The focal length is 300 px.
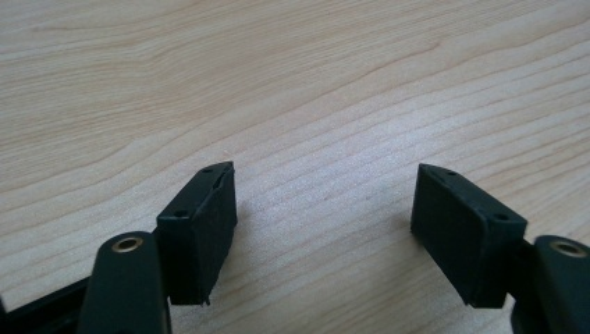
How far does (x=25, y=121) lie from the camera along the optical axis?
0.422 feet

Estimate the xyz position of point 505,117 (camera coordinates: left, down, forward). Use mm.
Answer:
(-92, -22, 131)

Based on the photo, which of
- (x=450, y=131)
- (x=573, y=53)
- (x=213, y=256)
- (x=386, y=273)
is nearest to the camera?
(x=213, y=256)

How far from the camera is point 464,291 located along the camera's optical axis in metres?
0.071

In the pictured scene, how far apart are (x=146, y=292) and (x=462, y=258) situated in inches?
2.67

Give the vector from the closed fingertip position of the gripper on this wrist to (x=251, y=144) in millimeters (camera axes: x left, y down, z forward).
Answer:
(27, -17, 10)

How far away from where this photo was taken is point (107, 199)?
111mm

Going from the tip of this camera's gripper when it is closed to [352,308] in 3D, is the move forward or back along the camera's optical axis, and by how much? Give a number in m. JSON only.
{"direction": "back", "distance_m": 0.021}

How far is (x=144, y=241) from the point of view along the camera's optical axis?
0.217 ft

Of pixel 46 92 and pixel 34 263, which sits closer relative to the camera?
pixel 34 263

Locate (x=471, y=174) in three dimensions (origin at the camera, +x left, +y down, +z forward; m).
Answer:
(-0.068, 0.003, 0.116)

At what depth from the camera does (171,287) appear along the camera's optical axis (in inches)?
2.69

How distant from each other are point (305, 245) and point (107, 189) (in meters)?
0.077

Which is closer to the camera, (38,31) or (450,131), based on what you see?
(450,131)

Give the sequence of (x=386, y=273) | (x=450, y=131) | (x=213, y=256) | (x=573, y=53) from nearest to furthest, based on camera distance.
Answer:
(x=213, y=256) → (x=386, y=273) → (x=450, y=131) → (x=573, y=53)

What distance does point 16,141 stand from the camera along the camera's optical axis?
12.3 centimetres

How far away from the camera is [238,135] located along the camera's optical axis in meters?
0.125

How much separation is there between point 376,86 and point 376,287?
0.088 meters

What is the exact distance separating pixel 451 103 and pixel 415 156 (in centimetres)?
3.6

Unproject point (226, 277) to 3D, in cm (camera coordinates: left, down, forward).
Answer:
(2.2, 3.5, 9.7)

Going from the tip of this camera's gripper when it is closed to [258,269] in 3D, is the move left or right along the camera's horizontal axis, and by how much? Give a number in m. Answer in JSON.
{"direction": "left", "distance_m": 0.022}

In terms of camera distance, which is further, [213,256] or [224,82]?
[224,82]

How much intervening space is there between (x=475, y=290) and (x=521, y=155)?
0.264ft

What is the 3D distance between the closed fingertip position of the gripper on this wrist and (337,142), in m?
0.022

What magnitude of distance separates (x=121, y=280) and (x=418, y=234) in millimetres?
83

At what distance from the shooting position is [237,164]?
0.118 meters

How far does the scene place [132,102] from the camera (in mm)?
134
